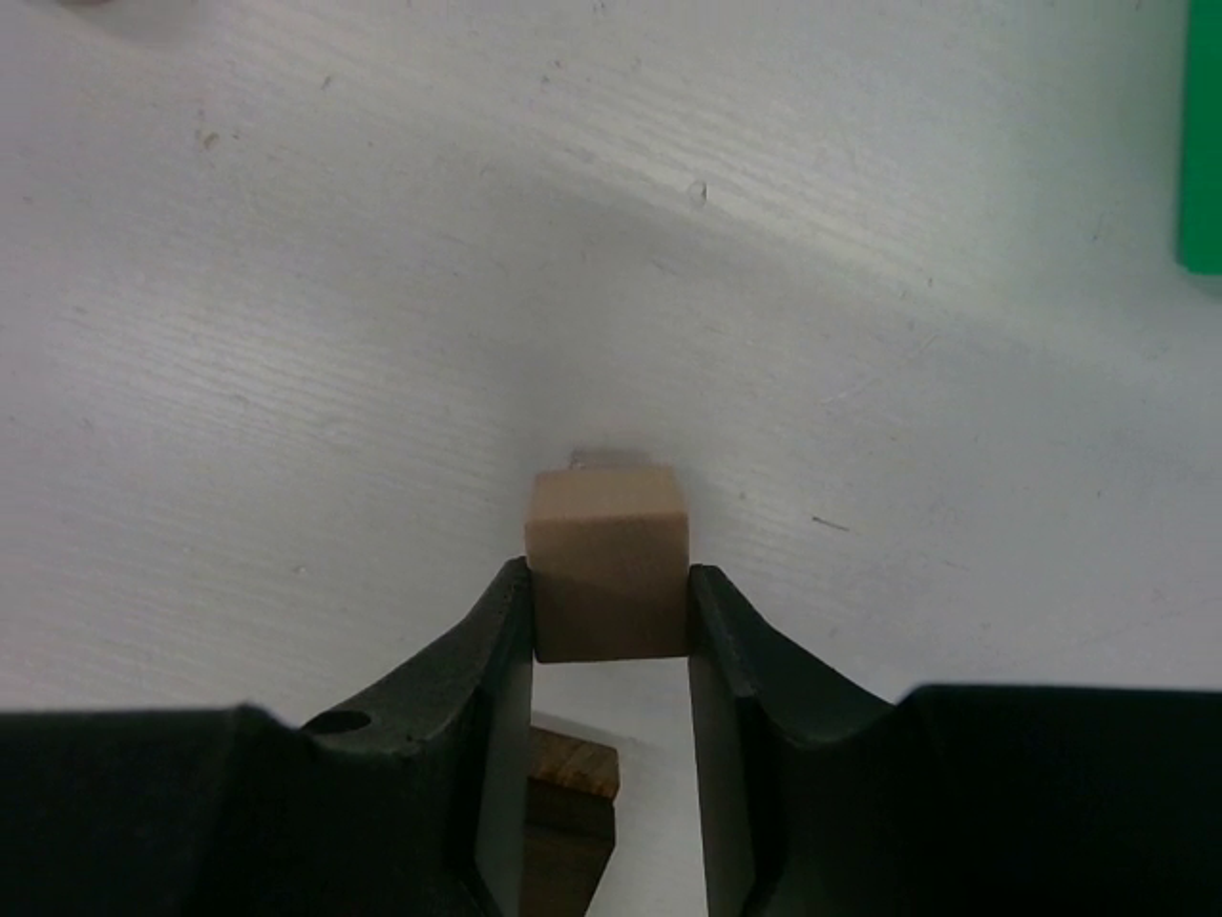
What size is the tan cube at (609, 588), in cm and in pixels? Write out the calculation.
Real size: about 4.0 cm
Edges: (604, 468), (612, 657)
Apparent size = sqrt((612 - 604)^2 + (657 - 468)^2) = 189 px
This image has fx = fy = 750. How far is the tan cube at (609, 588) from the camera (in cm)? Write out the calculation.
Depth = focal length * real size / apparent size = 750 * 4.0 / 189 = 15.9 cm
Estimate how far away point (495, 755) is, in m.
0.095
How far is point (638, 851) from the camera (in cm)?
20.9
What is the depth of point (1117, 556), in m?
0.186
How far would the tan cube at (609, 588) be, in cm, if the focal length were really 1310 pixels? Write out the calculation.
Depth = focal length * real size / apparent size = 1310 * 4.0 / 189 = 27.7 cm
